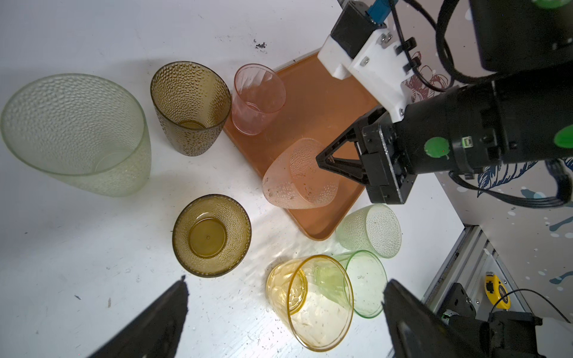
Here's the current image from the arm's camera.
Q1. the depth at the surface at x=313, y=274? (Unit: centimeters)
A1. Maybe 28.9 centimeters.

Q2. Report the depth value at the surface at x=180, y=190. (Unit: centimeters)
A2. Approximately 26.6 centimeters.

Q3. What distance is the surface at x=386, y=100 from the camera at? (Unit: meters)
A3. I'd say 0.158 meters.

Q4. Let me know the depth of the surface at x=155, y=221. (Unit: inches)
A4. Maybe 9.6 inches.

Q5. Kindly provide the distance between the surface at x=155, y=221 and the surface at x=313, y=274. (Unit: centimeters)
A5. 21.9 centimeters

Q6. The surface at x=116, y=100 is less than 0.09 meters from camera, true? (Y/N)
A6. N

